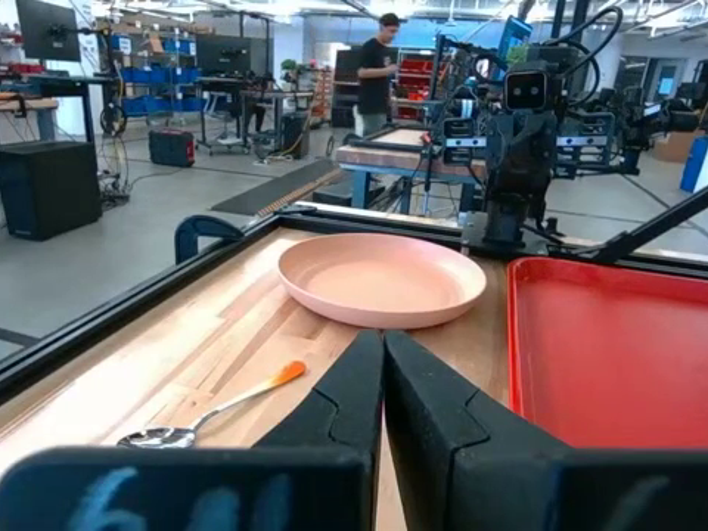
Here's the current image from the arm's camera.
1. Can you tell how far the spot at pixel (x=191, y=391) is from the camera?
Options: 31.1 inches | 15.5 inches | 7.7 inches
15.5 inches
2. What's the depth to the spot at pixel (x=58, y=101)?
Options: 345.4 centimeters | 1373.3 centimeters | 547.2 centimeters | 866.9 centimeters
345.4 centimeters
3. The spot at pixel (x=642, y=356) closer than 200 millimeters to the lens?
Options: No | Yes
No
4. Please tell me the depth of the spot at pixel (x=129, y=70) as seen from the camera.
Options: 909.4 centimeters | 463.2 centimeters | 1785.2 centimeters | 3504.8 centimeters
463.2 centimeters
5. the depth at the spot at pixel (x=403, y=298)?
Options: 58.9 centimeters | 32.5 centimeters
58.9 centimeters
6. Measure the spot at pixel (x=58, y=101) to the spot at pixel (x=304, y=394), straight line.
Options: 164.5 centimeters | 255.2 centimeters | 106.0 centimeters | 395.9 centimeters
395.9 centimeters
